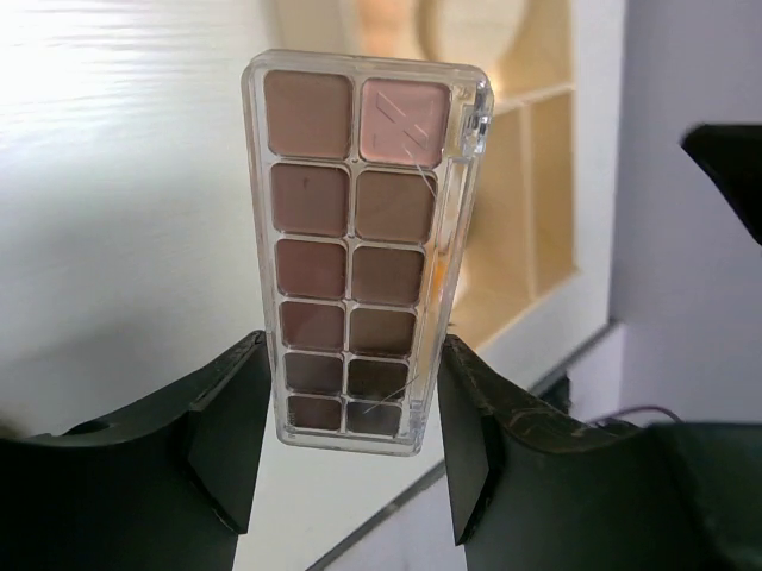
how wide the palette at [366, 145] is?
about 2.0 inches
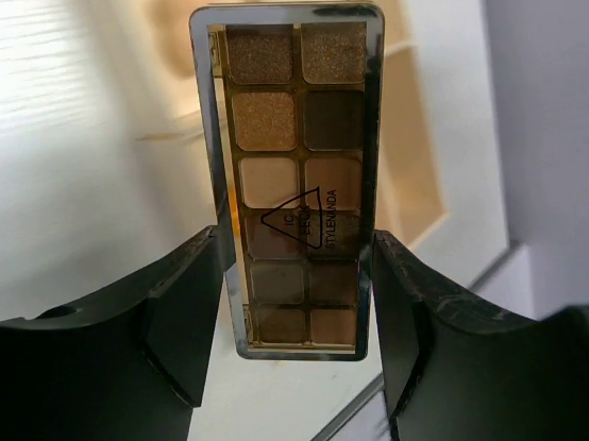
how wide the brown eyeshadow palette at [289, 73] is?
about 2.0 inches
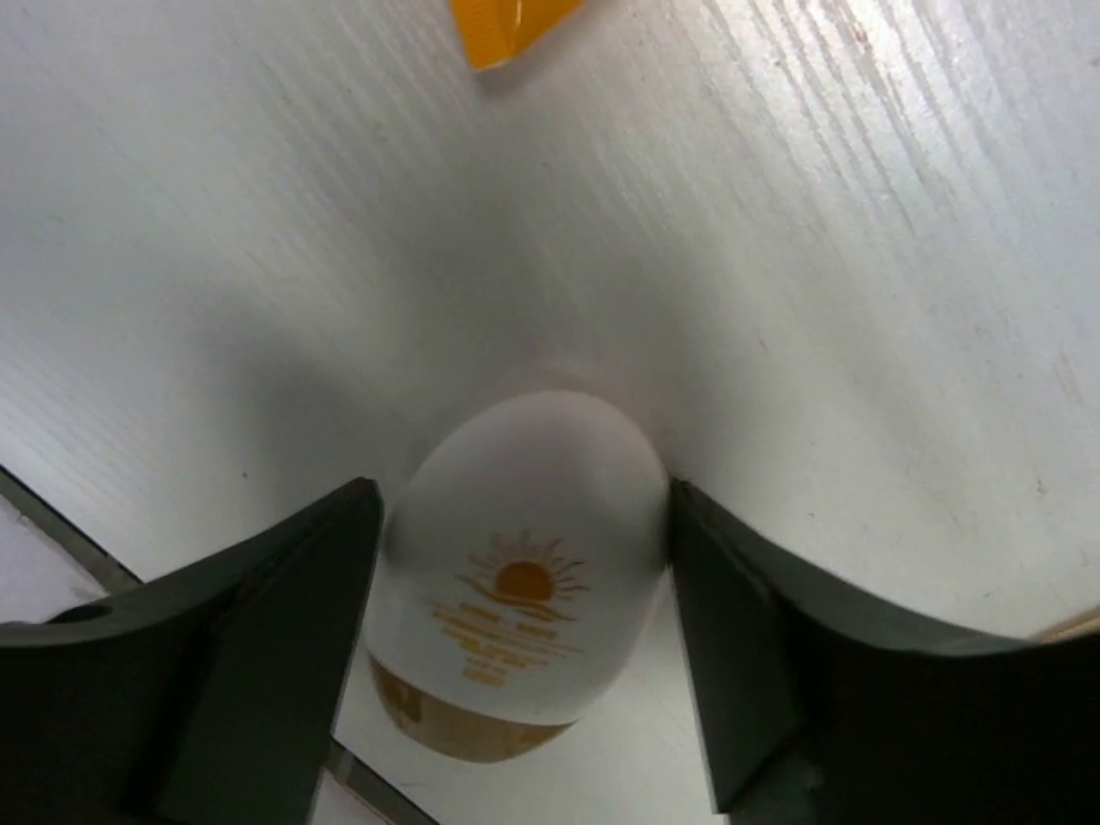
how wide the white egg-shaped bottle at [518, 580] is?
about 2.3 inches
